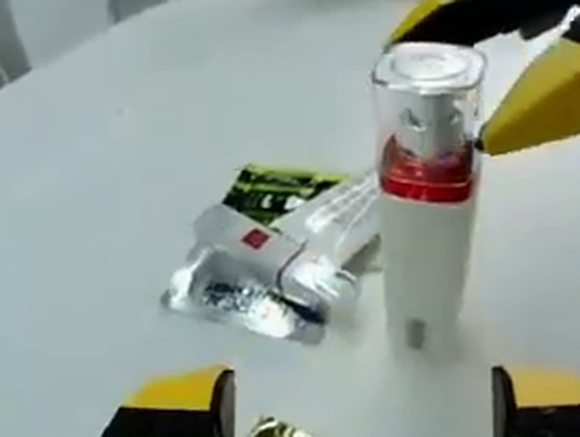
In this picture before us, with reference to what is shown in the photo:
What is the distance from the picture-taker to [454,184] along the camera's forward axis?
0.153 meters

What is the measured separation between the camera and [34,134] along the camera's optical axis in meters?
0.575

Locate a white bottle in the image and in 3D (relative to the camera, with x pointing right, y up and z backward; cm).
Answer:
(425, 234), at (5.3, -0.7, -17.0)

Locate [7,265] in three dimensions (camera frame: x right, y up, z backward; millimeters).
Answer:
(-273, -49, -359)

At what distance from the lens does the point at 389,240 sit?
18.3 cm

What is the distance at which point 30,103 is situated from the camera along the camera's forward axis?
0.691 m

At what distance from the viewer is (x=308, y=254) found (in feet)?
0.885

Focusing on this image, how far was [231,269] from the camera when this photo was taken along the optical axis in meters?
0.300

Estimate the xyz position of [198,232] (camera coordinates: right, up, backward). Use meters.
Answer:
(-0.064, -0.010, -0.306)

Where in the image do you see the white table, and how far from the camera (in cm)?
[17,273], 34.8 cm

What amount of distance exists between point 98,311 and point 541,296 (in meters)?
0.307

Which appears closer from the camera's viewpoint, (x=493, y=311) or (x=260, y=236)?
(x=493, y=311)

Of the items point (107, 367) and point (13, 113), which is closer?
point (107, 367)

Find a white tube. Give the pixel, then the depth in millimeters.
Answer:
[329,238], 287 millimeters

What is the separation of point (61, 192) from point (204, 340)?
27.4 centimetres

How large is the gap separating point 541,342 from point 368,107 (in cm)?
31.4

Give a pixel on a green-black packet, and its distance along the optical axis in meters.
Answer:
(279,184), 0.370 meters

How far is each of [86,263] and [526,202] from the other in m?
0.362

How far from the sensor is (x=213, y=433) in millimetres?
84

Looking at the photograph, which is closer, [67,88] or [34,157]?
[34,157]

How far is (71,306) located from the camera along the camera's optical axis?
30.9 cm

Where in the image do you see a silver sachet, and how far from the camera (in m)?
(235, 292), 0.294 m
